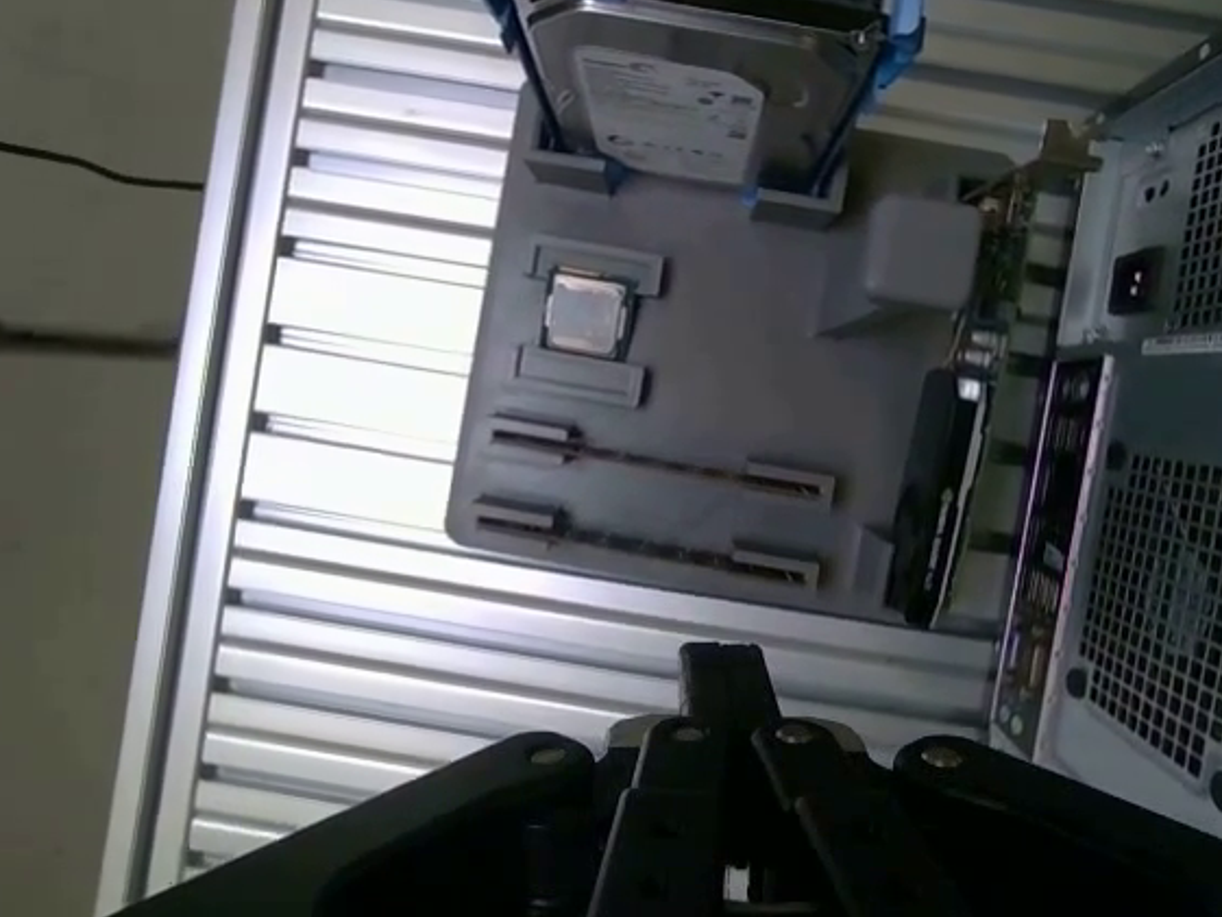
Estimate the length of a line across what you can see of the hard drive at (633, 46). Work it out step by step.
Physical size ≈ 11.0 cm
Edges: (498, 21), (877, 91)
Size in pixels = √((877 - 498)² + (91 - 21)²) = 385 px
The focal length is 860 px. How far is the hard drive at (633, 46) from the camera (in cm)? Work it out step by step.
Distance = focal length · physical size / size in pixels = 860 · 11.0 / 385 = 24.6 cm
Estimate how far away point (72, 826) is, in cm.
117.1
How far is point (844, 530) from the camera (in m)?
0.368
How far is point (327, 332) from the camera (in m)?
0.378
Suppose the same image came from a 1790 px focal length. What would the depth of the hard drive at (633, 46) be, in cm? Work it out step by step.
Distance = focal length · physical size / size in pixels = 1790 · 11.0 / 385 = 51.1 cm
